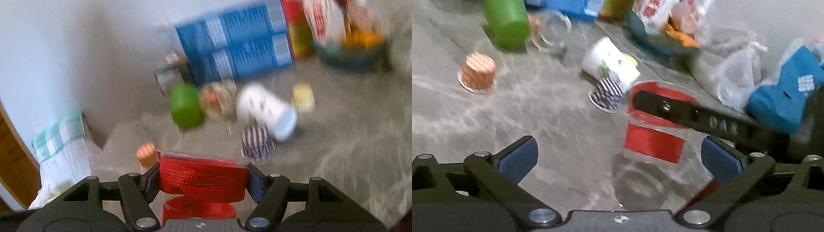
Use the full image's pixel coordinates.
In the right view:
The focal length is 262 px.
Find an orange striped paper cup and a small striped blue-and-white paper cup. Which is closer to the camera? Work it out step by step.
Orange striped paper cup: at (477, 72), depth ≈ 26.6 cm
Small striped blue-and-white paper cup: at (607, 95), depth ≈ 37.6 cm
Comparison: 26.6 < 37.6
Answer: orange striped paper cup
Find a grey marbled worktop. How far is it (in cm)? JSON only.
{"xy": [427, 111], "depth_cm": 21.1}
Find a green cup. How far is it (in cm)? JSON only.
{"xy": [507, 19], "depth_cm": 35.8}
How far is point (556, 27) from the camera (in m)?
0.43
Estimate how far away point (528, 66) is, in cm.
37.5
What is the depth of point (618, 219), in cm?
5.9
